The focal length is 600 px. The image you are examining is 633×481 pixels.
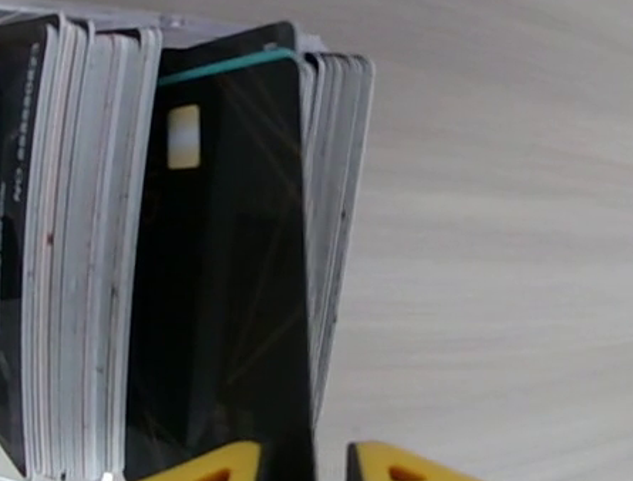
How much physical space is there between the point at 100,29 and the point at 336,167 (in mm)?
49

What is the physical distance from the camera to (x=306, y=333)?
0.289 feet

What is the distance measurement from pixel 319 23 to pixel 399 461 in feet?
0.421

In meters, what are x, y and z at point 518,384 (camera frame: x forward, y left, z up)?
(0.227, -0.081, -0.060)

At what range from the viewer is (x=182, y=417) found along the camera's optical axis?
0.346 feet

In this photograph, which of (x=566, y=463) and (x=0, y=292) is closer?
(x=0, y=292)

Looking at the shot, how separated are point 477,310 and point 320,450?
2.92 inches

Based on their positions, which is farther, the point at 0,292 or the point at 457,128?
the point at 457,128

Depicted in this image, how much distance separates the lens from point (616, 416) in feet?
0.852

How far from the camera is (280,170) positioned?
0.287ft

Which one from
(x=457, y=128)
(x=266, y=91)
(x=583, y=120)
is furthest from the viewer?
(x=583, y=120)

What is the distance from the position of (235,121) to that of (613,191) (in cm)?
19.1

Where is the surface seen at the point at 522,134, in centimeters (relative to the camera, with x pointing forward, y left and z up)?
(20.2, -7.3, 3.6)

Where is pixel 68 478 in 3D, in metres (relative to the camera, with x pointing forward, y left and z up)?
(0.101, 0.047, -0.047)

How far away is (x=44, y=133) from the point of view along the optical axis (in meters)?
0.089

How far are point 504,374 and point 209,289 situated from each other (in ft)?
0.523

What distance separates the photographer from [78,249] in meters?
0.095

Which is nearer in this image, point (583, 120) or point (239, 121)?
point (239, 121)

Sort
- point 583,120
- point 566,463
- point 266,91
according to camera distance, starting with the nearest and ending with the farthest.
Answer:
point 266,91
point 583,120
point 566,463

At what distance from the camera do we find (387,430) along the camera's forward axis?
208 millimetres

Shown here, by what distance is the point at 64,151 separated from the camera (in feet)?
0.297

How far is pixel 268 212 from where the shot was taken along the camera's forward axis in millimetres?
90

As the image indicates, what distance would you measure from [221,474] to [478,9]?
0.548 ft
